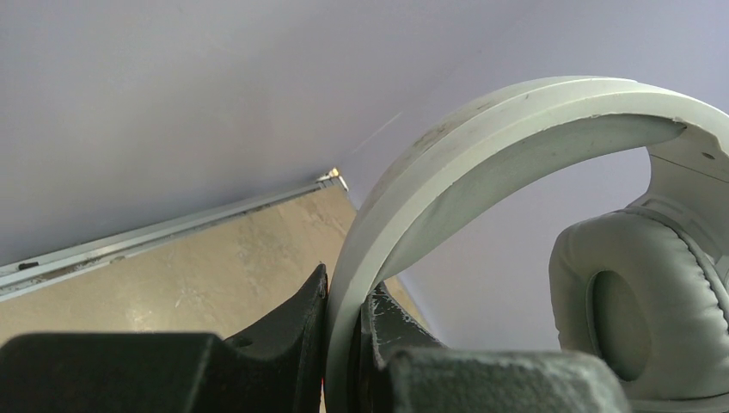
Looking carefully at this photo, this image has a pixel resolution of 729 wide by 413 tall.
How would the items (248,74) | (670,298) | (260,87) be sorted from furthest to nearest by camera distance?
(260,87), (248,74), (670,298)

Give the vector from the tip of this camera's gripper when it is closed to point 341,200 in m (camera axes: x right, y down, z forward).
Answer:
(-0.054, -0.047, 0.661)

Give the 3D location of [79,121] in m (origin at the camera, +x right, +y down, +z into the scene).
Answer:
(-0.219, -0.067, 0.276)

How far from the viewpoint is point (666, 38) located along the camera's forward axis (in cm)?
53.2

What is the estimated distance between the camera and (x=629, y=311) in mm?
163

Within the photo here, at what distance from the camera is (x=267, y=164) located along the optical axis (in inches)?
22.95

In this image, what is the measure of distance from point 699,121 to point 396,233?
0.098 metres

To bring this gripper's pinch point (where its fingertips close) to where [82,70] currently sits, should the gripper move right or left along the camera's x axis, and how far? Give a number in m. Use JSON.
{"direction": "left", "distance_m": 0.179}

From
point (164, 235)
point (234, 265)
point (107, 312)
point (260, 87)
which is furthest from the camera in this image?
point (234, 265)

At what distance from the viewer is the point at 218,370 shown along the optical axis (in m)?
0.040

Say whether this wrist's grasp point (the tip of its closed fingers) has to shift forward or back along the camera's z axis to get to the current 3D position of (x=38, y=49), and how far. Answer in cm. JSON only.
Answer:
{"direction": "forward", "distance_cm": 6.1}

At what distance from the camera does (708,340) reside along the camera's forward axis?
0.133 metres

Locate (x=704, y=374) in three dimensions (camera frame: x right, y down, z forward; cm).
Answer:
(12.3, 6.1, 13.5)

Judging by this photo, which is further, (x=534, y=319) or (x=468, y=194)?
(x=534, y=319)

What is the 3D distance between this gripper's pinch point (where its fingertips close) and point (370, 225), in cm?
5.0

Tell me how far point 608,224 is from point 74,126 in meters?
0.357

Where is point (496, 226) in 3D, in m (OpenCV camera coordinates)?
(0.245, 0.032, 0.715)

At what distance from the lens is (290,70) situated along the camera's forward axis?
383 millimetres

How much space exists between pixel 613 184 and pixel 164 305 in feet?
2.272

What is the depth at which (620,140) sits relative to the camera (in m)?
0.112

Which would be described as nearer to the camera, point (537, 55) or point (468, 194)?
point (468, 194)

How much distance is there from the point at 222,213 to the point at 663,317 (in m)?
0.563

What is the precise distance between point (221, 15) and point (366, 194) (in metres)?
0.591

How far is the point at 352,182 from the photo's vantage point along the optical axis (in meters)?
0.852

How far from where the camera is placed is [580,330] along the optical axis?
0.606 feet

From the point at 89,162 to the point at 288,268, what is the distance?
338 mm

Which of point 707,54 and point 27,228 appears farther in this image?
point 707,54
